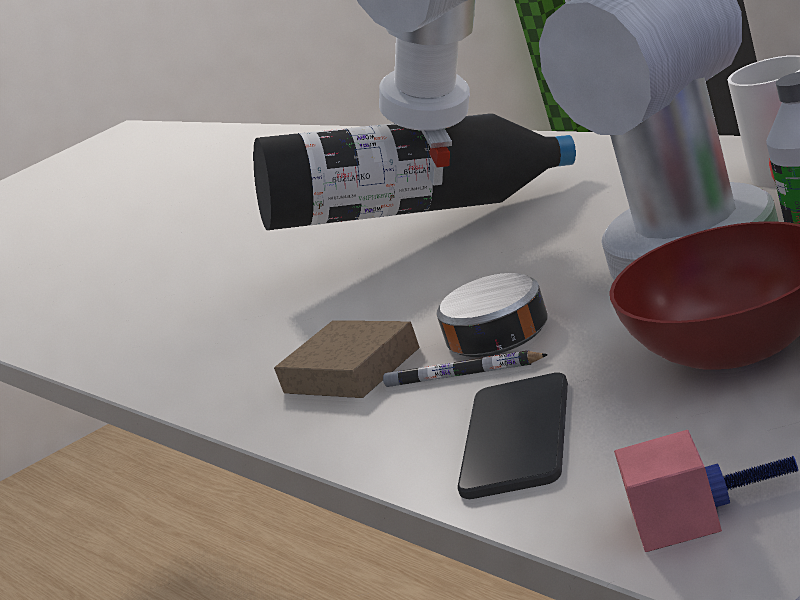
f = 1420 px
How far back from the marker near x=461, y=368 is the bottle near x=396, y=170 along the optical axis? Use a full sentence. -> Seen from the camera, the bottle near x=396, y=170 lies further off than the marker near x=461, y=368 by about 9.3 in.
how far away is the surface at x=511, y=439 from the camera in this shot
Tell me briefly. -> The surface at x=511, y=439 is at a depth of 37.9 in.
Compute the depth of the surface at x=731, y=128 in camera coordinates. Use a full sentence. -> The surface at x=731, y=128 has a depth from the camera of 156.0 in.
Judge whether the bowl near x=715, y=289 lies more than 50 in away from the camera. -> Nope
